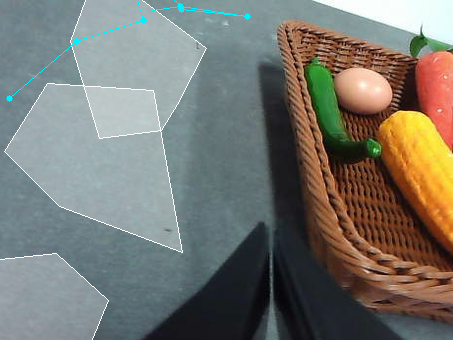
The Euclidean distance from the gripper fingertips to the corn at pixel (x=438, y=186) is 22.5 centimetres.
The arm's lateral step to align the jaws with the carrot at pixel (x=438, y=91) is 15.5 centimetres to the right.
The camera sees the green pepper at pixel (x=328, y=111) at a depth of 37.0 centimetres.
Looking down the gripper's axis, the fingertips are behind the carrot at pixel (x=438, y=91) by 29.8 centimetres.
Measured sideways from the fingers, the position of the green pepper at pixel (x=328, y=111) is 4.6 centimetres to the right.
